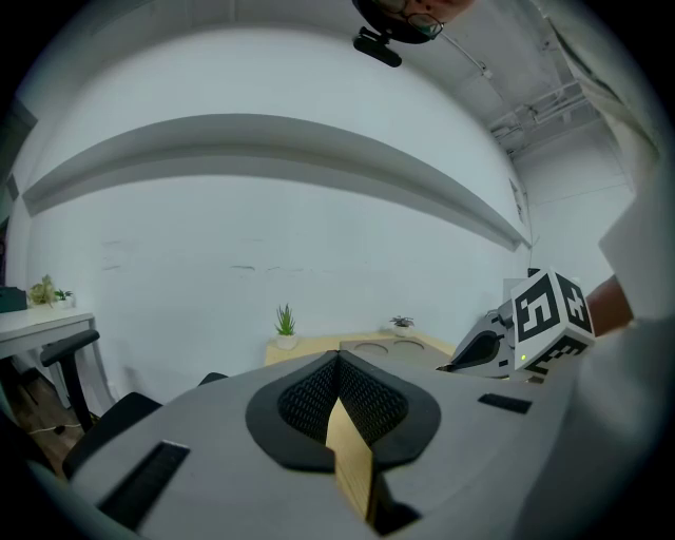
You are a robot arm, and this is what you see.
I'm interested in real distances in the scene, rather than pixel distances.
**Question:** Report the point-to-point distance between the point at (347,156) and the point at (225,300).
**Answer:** ~748mm

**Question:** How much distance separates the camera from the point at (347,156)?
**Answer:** ~606mm

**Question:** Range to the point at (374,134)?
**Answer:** ~503mm

